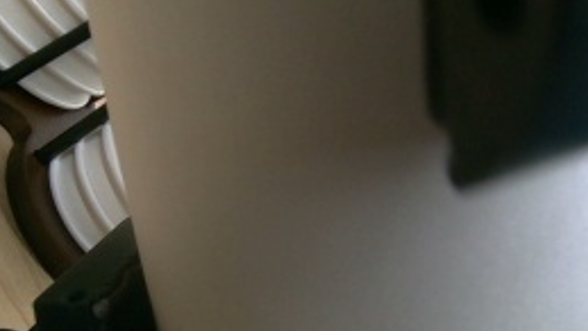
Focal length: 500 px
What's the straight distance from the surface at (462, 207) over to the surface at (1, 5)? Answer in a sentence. The surface at (462, 207) and the surface at (1, 5) are 23.5 centimeters apart.
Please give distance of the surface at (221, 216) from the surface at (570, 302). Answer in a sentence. The distance separating the surface at (221, 216) and the surface at (570, 302) is roughly 3.9 centimeters.
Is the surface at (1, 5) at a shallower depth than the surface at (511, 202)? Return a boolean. False
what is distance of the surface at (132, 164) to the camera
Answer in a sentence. From where the picture was taken, the surface at (132, 164) is about 6.1 centimeters away.
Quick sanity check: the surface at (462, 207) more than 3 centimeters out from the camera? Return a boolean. True
